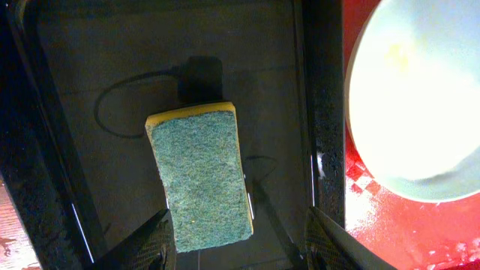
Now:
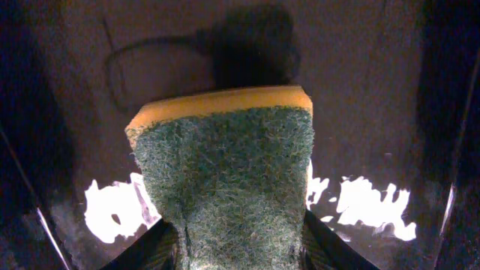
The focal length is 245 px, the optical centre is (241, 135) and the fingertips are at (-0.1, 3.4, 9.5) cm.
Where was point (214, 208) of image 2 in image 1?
[192, 164]
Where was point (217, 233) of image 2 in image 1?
[194, 177]
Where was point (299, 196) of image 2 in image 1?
[234, 153]
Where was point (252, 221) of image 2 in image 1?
[212, 169]
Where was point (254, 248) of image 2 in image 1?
[215, 185]
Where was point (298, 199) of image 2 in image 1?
[234, 155]
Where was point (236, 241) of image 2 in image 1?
[205, 180]
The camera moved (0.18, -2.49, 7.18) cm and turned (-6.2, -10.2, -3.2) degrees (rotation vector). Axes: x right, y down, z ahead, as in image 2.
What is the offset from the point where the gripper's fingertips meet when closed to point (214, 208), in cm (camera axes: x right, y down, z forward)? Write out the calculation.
Match in image 1: (192, 164)
Lens distortion: small
With the camera's turn undone = (192, 164) rotated by (6.2, 10.2, 3.2) degrees = (236, 135)
Disparity in y = 135 - 208 = -73 px
Pixels from centre = 135 - 135 = 0 px
Depth = (focal length * move down - pixels from centre * move ahead) / disparity = (245 * (-2.49) - 0 * 7.18) / (-73) = (-610.05 - 0) / (-73) = -610.05 / (-73) = 8.4 cm
Right of the camera = (x - centre x) * depth / focal length = (214 - 241) * 8.4 / 245 = -0.9 cm
Down from the camera = (y - centre y) * depth / focal length = (208 - 135) * 8.4 / 245 = 2.5 cm
Offset = (right, down, depth) - fingertips = (-0.9, 2.5, 8.4) - (-0.1, 3.4, 9.5) = (-0.8, -0.9, -1.1) cm
Would closing now pinch that exact spot? maybe
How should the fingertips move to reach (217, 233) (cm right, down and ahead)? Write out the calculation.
Match in image 1: (194, 177)
Lens distortion: small
With the camera's turn undone = (194, 177) rotated by (6.2, 10.2, 3.2) degrees = (237, 148)
Disparity in y = 148 - 233 = -85 px
Pixels from centre = 148 - 135 = 13 px
Depth = (focal length * move down - pixels from centre * move ahead) / disparity = (245 * (-2.49) - 13 * 7.18) / (-85) = (-610.05 - 93.34) / (-85) = -703.39 / (-85) = 8.3 cm
Right of the camera = (x - centre x) * depth / focal length = (217 - 241) * 8.3 / 245 = -0.8 cm
Down from the camera = (y - centre y) * depth / focal length = (233 - 135) * 8.3 / 245 = 3.3 cm
Offset = (right, down, depth) - fingertips = (-0.8, 3.3, 8.3) - (-0.1, 3.4, 9.5) = (-0.7, -0.1, -1.2) cm
Would closing now pinch that exact spot? yes
